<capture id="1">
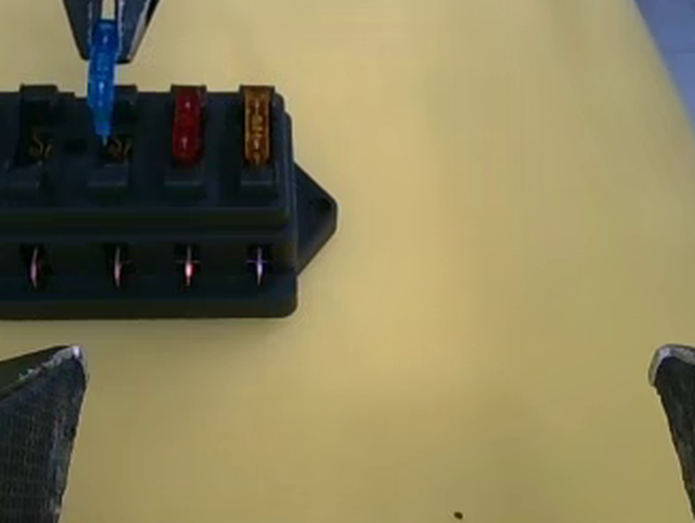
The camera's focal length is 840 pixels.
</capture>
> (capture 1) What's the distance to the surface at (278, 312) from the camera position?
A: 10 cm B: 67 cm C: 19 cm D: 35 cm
C
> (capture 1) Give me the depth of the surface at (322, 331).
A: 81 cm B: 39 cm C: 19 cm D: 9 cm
C
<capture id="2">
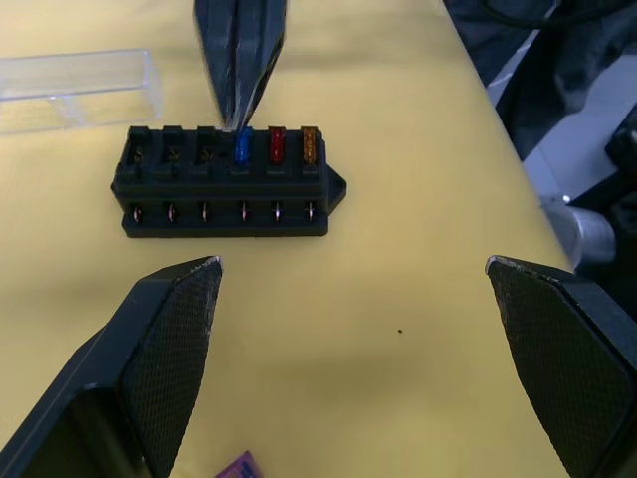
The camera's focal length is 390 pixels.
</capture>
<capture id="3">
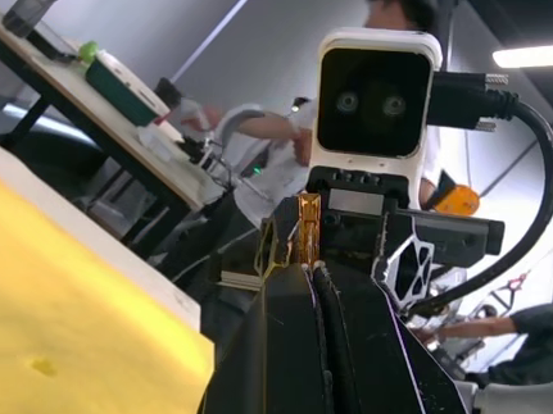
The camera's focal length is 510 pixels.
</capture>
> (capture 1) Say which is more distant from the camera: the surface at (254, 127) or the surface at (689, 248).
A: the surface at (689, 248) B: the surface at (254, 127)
A
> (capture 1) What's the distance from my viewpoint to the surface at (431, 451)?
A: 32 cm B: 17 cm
B
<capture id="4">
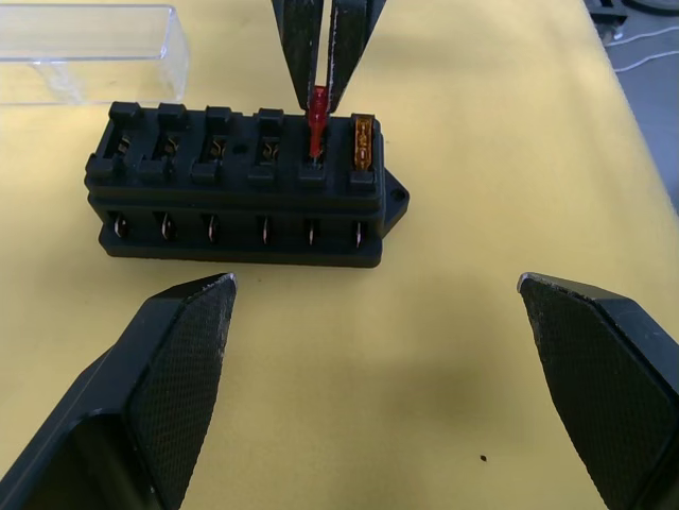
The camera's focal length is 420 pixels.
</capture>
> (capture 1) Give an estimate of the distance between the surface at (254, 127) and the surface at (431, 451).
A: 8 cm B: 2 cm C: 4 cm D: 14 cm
A
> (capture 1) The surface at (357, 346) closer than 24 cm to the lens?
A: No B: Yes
B
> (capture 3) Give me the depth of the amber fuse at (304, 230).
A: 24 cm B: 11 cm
B
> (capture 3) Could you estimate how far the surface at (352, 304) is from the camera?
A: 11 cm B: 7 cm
B
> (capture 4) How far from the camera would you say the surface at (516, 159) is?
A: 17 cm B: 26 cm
A
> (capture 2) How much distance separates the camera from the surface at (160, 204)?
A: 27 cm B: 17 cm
B
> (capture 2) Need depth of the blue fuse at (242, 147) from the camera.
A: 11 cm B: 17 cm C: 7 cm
B
